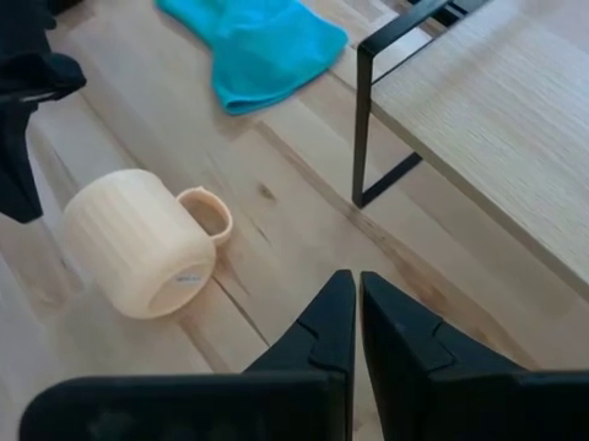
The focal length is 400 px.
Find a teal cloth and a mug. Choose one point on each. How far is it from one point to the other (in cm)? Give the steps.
Teal cloth: pixel (275, 47), depth ~ 41.0 cm
Mug: pixel (134, 237), depth ~ 27.0 cm
Difference across the image ~ 20.4 cm
Depth difference = 41.0 - 27.0 = 14.0 cm
Total distance = sqrt(difference across the image**2 + depth difference**2) = sqrt(20.4**2 + 14.0**2) = 24.7 cm
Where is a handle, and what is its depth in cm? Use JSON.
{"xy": [196, 194], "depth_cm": 35.8}
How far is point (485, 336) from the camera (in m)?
0.311
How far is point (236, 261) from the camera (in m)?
0.346
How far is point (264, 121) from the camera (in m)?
0.405
